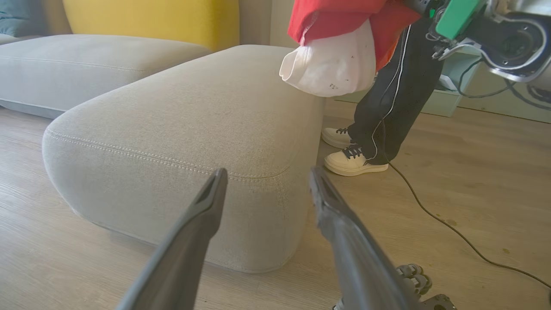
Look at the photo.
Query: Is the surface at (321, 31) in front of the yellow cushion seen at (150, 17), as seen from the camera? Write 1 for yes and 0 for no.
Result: 1
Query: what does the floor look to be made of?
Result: wood or wood-look planks
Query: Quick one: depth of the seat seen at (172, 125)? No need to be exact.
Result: Judging by eye, the seat seen at (172, 125) is 0.40 m from the camera.
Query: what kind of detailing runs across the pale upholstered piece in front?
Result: A line of visible stitching runs along its seam.
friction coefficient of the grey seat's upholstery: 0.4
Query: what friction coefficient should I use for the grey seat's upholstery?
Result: Use a friction coefficient of 0.4 for the upholstery.
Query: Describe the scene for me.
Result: A rounded light grey upholstered seat fills the middle of the view, with another grey seat and a yellow backrest behind it. Red and white fabric hangs over its far corner, next to a person in dark trousers and some robot hardware. Two dark gripper fingers reach in from the bottom over a wood-look floor.
